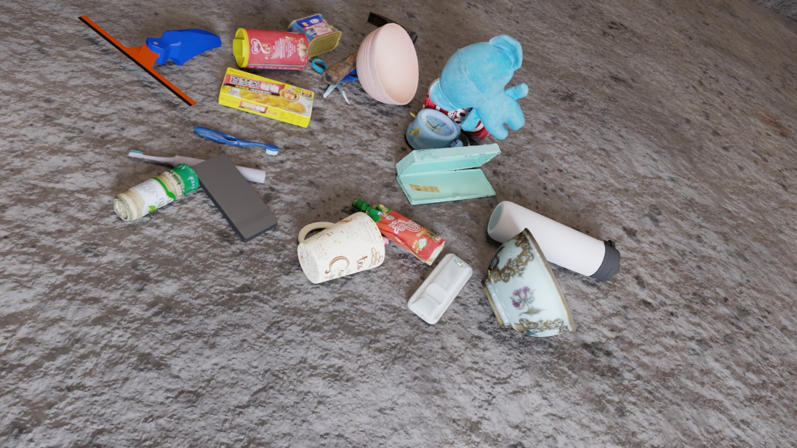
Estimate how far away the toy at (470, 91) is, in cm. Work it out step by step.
Edges: (500, 34), (500, 139)
Actual size: about 19.0 cm
Size in the image = 139 - 34 = 105 px
Focal length: about 570 px
Depth = focal length * actual size / size in the image = 570 * 19.0 / 105 = 103.1 cm
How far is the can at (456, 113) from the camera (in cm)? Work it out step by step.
Edges: (425, 96), (490, 134)
Actual size: about 14.7 cm
Size in the image = sqrt((490 - 425)^2 + (134 - 96)^2) = 75 px
Depth = focal length * actual size / size in the image = 570 * 14.7 / 75 = 111.7 cm
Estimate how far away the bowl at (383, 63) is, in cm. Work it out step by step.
Edges: (391, 22), (391, 104)
Actual size: about 15.5 cm
Size in the image = 104 - 22 = 82 px
Depth = focal length * actual size / size in the image = 570 * 15.5 / 82 = 107.7 cm
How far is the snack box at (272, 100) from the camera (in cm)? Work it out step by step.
Edges: (221, 84), (311, 110)
Actual size: about 16.0 cm
Size in the image = sqrt((311 - 221)^2 + (110 - 84)^2) = 94 px
Depth = focal length * actual size / size in the image = 570 * 16.0 / 94 = 97.0 cm
